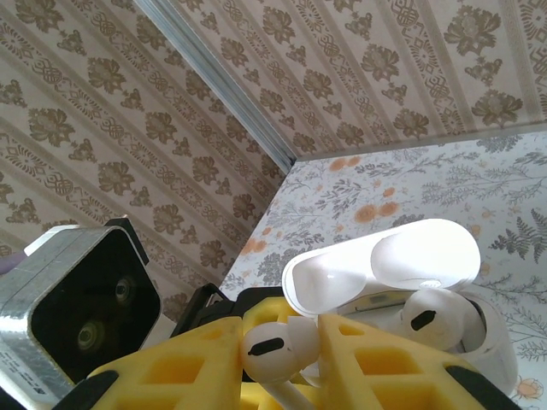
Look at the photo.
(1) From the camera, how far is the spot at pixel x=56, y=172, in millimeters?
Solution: 583
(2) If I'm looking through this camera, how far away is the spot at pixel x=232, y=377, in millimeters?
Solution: 74
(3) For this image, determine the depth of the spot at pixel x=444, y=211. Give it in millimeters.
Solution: 486
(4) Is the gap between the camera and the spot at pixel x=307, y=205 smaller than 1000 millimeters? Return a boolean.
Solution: true
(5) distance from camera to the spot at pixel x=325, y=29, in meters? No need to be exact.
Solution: 0.56
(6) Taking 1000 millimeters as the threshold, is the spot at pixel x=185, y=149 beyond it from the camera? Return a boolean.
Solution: false
